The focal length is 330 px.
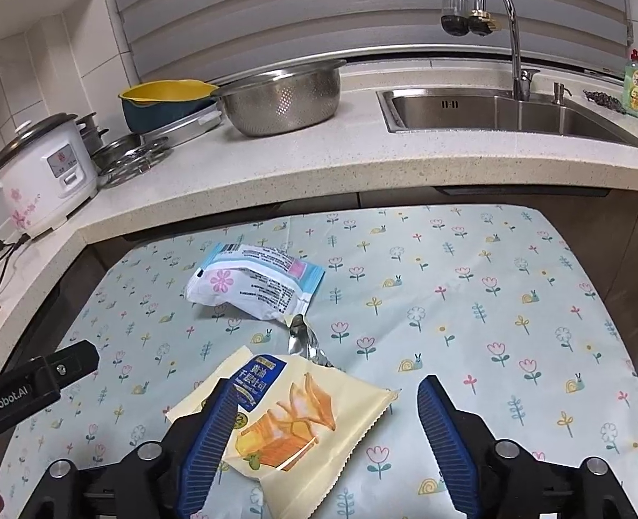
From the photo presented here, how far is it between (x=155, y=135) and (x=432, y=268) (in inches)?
29.75

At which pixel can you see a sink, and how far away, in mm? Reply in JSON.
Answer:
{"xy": [514, 111], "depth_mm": 722}

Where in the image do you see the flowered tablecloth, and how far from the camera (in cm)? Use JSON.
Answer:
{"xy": [487, 316], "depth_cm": 26.3}

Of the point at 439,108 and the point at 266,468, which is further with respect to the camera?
the point at 439,108

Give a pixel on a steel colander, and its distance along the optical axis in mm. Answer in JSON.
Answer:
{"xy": [283, 98], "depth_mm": 543}

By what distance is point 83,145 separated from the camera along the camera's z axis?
592 millimetres

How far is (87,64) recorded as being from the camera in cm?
80.1

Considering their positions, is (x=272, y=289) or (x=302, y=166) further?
(x=302, y=166)

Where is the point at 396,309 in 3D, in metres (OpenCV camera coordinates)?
(0.069, 0.044, 0.293)

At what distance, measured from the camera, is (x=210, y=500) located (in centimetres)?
18.1

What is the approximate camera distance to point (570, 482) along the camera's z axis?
2.13 inches

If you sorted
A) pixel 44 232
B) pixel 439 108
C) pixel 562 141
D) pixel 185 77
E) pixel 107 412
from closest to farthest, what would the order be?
pixel 107 412
pixel 562 141
pixel 44 232
pixel 439 108
pixel 185 77

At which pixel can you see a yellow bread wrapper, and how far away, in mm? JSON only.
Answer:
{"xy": [304, 434], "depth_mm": 175}

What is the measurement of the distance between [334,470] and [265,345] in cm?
14.8

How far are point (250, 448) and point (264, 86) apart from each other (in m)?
0.55

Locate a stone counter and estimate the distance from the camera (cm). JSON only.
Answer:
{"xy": [326, 165], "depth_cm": 42.0}

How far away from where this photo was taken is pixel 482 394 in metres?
0.21

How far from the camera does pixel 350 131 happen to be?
529 millimetres

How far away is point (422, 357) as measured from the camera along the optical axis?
0.810 ft

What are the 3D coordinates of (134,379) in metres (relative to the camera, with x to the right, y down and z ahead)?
(-0.193, 0.118, 0.291)

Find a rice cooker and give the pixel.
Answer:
(41, 176)

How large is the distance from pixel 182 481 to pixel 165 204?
47.3 centimetres

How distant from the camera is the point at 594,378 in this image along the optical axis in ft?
0.60
